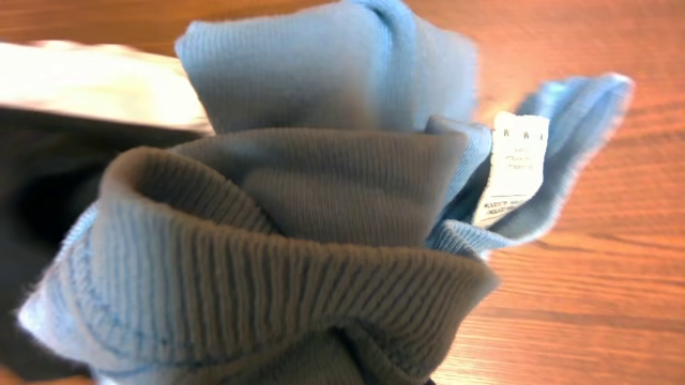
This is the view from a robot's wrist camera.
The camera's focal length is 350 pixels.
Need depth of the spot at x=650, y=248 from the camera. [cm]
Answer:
Its depth is about 30 cm.
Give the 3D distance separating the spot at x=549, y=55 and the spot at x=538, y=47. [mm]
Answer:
roughly 11 mm
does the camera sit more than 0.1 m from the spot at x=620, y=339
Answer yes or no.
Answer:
Yes.
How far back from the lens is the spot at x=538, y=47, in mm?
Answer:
About 298 mm from the camera.
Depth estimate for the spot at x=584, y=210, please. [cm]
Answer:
The spot at x=584, y=210 sits about 30 cm away.
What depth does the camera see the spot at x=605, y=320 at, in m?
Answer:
I'd say 0.31 m.
